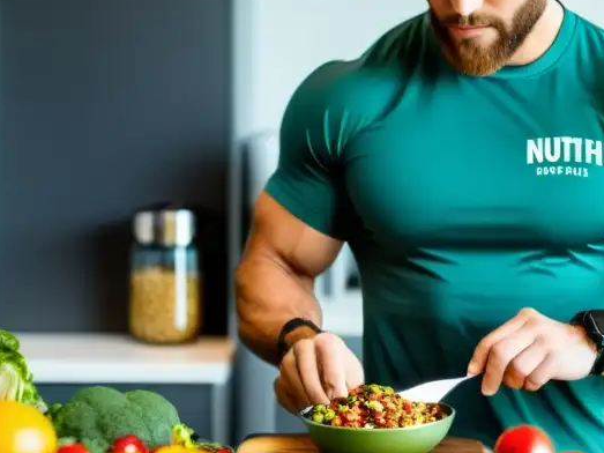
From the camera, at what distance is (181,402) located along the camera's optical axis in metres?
3.23

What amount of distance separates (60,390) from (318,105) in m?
1.46

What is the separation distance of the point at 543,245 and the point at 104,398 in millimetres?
740

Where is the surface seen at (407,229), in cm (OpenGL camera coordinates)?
(16, 0, -200)

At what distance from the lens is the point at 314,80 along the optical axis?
2126 millimetres

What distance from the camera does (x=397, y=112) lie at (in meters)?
2.01

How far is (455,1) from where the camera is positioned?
73.0 inches

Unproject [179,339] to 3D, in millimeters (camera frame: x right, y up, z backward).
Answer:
(-315, -290, -3436)

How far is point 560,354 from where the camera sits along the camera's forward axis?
5.71ft

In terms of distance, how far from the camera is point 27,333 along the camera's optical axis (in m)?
3.61

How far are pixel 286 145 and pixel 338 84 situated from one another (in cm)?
13

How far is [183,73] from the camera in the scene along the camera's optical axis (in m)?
3.52

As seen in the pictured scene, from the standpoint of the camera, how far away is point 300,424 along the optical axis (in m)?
3.53

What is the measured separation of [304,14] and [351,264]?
2.58 feet

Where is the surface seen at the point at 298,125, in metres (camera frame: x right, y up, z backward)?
(-0.01, 0.16, -2.09)

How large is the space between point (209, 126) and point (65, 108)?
0.38 meters

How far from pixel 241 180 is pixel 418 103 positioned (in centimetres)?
160

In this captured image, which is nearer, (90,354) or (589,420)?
(589,420)

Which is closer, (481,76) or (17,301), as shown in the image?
(481,76)

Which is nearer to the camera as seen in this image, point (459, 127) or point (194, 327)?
point (459, 127)

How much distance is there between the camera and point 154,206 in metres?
3.55
